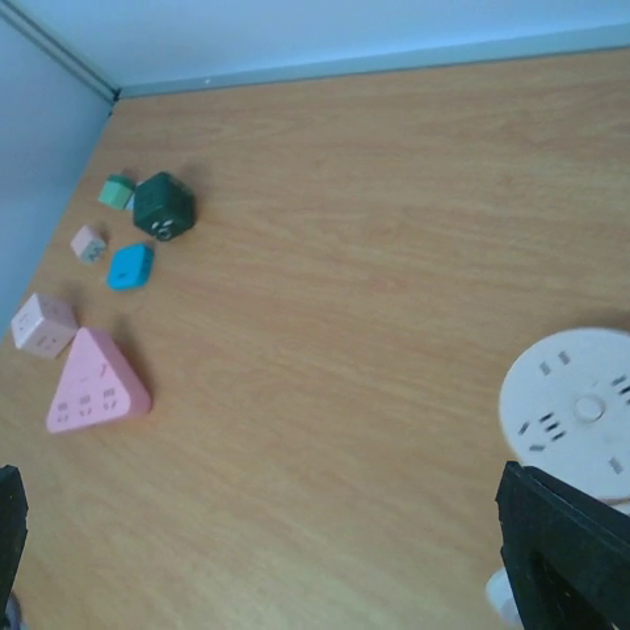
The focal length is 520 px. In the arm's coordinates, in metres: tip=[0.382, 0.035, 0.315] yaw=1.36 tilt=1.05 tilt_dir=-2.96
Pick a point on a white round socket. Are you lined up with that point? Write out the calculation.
White round socket: at (592, 394)
Going straight down, the gripper lands at: (534, 552)
Offset right in the picture ~ 0.056 m
Offset up in the picture ~ 0.084 m
Picture right, in the arm's axes = (cos(yaw), sin(yaw)) = (cos(1.36), sin(1.36)) = (0.209, 0.978)
Picture up, in the arm's axes = (-sin(yaw), cos(yaw)) = (-0.978, 0.209)
Move = offset right * picture right + offset up * picture up = 0.056 * (0.209, 0.978) + 0.084 * (-0.978, 0.209) = (-0.070, 0.072) m
Goal = tip + move = (0.382, 0.035) + (-0.070, 0.072) = (0.312, 0.107) m
Length of the move = sqrt((-0.070)**2 + 0.072**2) = 0.100 m
Lined up (within 0.02 m)? 0.100 >= 0.02, so no
